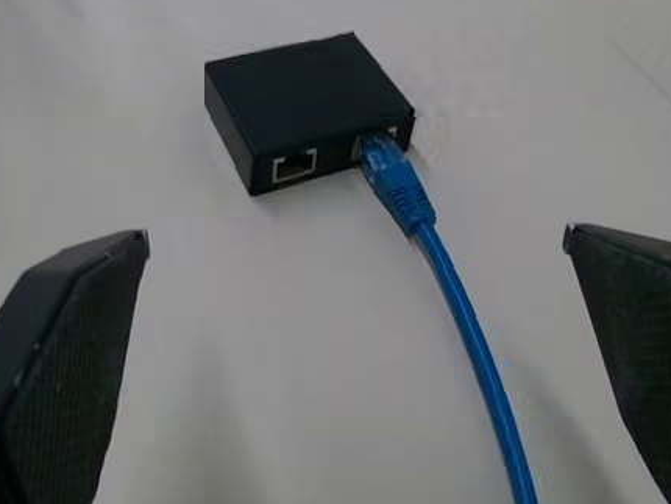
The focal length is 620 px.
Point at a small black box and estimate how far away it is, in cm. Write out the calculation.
Pixel: (292, 110)
Opposite edges: (219, 133), (391, 82)
Apparent size = sqrt((391 - 219)**2 + (133 - 82)**2) = 179 px
Real size ~ 5.7 cm
Depth = focal length * real size / apparent size = 620 * 5.7 / 179 = 19.7 cm
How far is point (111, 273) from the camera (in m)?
0.086
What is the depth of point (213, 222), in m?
0.179
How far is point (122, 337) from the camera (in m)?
0.090
